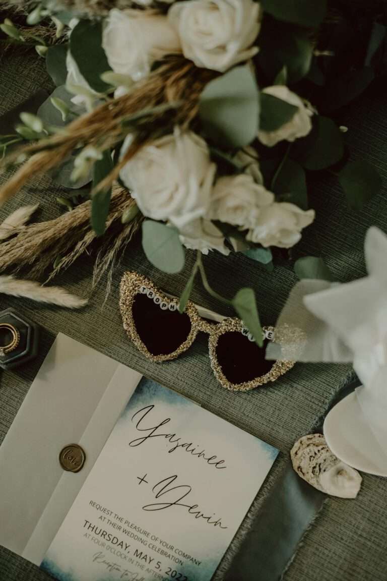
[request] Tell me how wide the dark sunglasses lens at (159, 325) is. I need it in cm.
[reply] 5.4
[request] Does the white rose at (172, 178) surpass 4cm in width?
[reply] yes
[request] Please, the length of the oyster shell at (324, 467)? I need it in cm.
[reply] 6.7
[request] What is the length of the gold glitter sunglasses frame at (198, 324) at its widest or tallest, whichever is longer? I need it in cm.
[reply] 15.1
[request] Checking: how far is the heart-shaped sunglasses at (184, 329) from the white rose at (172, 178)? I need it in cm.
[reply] 20.6
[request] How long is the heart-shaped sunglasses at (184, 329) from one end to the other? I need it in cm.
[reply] 15.0
